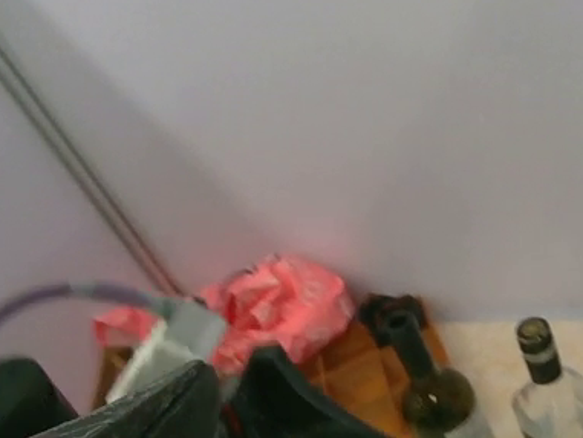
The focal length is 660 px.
The real-world distance between the spot at pixel x=260, y=245 and the spot at pixel x=37, y=380 is approximately 76.2 centimetres.
distance from the spot at pixel x=3, y=195 to the spot at pixel x=0, y=141 is roughly 7.7 centimetres
The spot at pixel x=37, y=380 appears at a camera distance of 33.7 centimetres.
The depth of the spot at pixel x=3, y=195 is 105.7 centimetres.
Measured in 3D, the distance from the spot at pixel x=61, y=17 to the spot at pixel x=251, y=155 is 30.3 centimetres.
From where the picture was taken, the spot at pixel x=0, y=141 is about 106.5 centimetres away.
